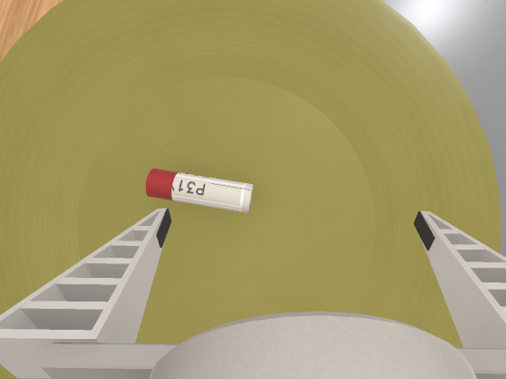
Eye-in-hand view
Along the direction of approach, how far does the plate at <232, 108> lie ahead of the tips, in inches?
Still 2.0 inches.

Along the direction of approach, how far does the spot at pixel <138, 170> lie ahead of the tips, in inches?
Still 1.3 inches.

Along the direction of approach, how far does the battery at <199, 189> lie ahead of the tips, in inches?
Still 0.6 inches.

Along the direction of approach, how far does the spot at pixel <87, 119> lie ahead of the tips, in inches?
Still 1.7 inches.

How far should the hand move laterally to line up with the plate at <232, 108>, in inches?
1.2 inches left, roughly.

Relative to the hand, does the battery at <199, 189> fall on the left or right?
Easy: left.

